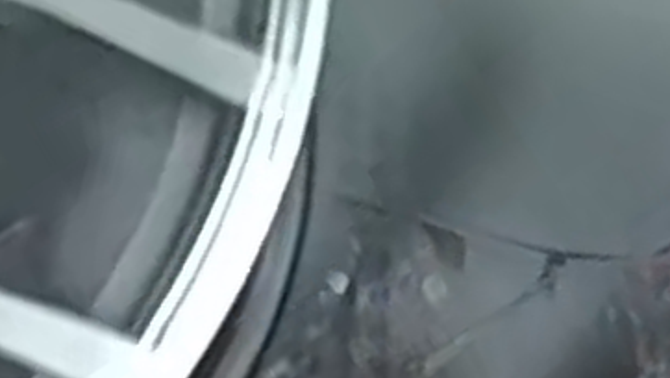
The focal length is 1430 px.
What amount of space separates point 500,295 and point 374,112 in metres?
0.231

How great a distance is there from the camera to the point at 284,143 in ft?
1.423

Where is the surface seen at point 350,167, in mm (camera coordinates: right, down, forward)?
(16, -22, 1480)

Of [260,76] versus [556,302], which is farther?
[556,302]

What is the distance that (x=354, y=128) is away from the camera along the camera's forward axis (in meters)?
1.481

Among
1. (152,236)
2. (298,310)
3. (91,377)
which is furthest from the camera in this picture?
(298,310)

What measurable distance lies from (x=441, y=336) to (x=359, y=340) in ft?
0.281

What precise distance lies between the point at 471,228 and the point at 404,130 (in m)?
0.124

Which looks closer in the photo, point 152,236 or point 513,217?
point 152,236

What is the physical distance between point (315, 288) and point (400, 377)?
4.92 inches

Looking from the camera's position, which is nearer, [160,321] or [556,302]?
[160,321]

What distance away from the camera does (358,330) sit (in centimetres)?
146.6

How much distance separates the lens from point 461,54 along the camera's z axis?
1567 mm

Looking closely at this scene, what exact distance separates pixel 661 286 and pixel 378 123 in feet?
1.105

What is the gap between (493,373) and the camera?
1.485m

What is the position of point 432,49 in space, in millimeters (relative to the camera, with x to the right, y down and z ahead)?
(105, -151, 1544)

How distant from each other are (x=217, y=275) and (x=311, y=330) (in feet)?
3.426

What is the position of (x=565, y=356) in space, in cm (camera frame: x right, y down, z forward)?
(23.6, 17.1, 148.8)

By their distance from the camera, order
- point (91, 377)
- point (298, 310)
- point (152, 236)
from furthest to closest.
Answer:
point (298, 310)
point (152, 236)
point (91, 377)

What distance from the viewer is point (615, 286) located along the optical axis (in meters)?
1.494

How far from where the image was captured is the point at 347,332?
4.797 feet

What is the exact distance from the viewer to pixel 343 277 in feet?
4.842

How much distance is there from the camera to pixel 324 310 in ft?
4.790
